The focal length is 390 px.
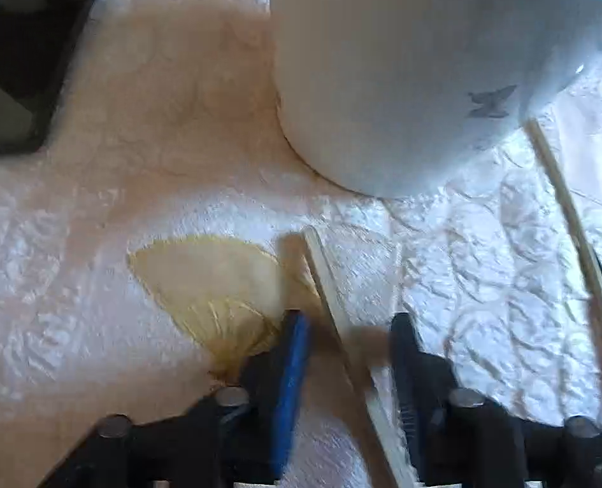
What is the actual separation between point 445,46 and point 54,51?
0.16 meters

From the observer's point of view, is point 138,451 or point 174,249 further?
point 174,249

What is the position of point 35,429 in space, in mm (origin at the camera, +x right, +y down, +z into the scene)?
(-83, 56, 90)

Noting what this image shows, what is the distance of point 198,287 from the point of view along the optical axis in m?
0.12

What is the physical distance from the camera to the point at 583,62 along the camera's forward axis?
63 millimetres

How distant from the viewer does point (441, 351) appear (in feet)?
0.39

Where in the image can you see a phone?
[27, 40]

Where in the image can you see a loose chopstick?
(332, 288)

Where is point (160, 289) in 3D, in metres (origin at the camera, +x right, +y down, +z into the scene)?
(-0.043, 0.014, 0.114)

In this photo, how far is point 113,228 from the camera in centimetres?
11.9

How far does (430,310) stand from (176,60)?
141 mm

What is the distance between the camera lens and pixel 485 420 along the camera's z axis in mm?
67

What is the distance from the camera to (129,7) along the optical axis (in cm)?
15.2

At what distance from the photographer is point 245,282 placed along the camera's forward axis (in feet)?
0.39

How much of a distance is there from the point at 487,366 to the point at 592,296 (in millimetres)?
70

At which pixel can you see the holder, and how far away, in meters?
(415, 40), 0.069 meters

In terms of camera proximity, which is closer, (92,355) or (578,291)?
(92,355)

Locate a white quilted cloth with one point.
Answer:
(33, 275)

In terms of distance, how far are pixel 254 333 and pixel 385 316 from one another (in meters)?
0.04

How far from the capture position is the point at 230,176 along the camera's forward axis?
133 mm

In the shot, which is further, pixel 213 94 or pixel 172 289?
pixel 213 94
